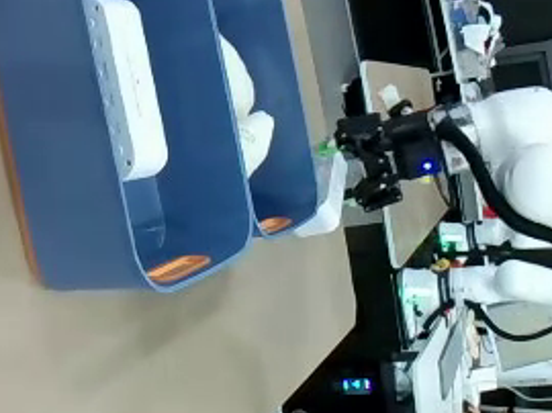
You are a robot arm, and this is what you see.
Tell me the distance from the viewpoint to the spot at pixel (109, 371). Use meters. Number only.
0.576
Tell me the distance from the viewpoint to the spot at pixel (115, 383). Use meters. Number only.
0.581
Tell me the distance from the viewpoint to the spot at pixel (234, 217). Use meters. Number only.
0.644
